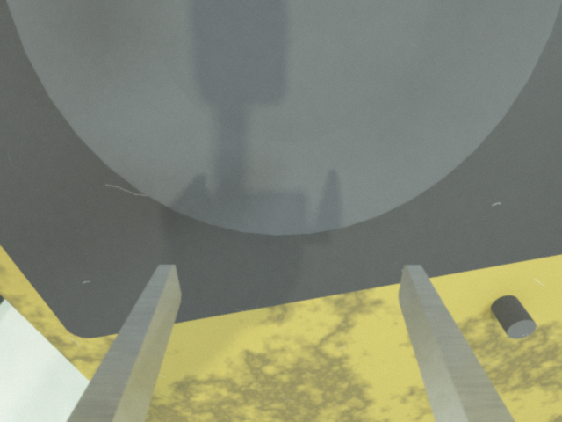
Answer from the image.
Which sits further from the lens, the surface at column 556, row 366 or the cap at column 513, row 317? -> surface at column 556, row 366
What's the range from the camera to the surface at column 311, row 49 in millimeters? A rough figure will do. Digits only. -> 189
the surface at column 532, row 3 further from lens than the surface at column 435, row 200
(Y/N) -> N
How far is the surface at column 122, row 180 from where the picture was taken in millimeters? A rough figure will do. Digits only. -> 228
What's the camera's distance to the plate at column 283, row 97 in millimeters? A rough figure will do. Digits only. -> 201
